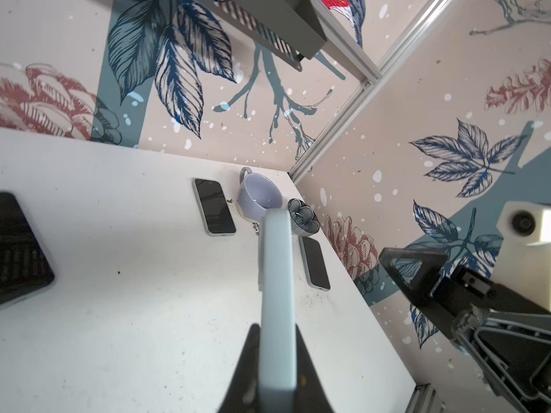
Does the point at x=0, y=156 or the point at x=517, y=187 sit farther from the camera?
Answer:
the point at x=517, y=187
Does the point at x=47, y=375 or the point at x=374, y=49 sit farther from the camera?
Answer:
the point at x=374, y=49
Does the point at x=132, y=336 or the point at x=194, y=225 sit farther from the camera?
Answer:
the point at x=194, y=225
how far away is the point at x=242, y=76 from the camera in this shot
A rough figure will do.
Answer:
538 mm
